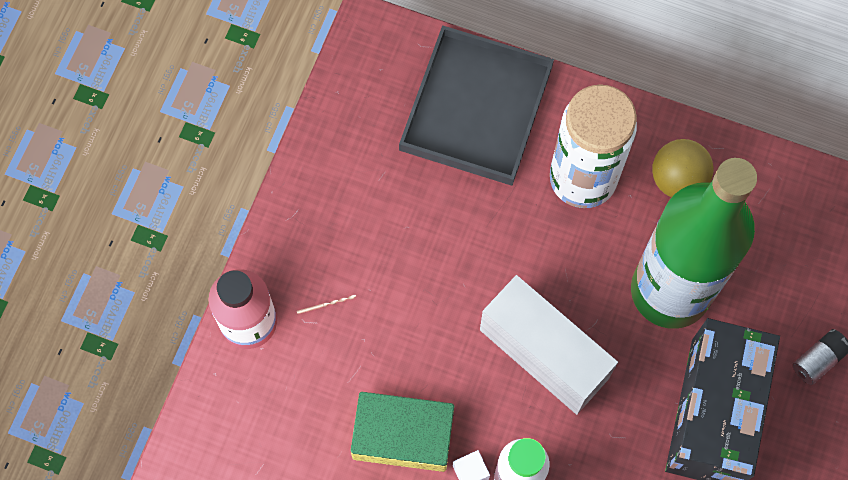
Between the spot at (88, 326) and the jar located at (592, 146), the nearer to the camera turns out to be the jar located at (592, 146).
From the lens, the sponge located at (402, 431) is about one hundred thirty-one centimetres away.
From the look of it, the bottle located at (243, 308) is one hundred twenty-eight centimetres from the camera.
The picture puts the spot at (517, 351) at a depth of one hundred thirty-three centimetres.
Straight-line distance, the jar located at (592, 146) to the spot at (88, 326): one hundred nineteen centimetres.
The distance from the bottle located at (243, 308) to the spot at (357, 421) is fourteen centimetres.
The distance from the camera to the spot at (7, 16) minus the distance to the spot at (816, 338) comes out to one hundred three centimetres.
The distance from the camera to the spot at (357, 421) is one hundred thirty-one centimetres.
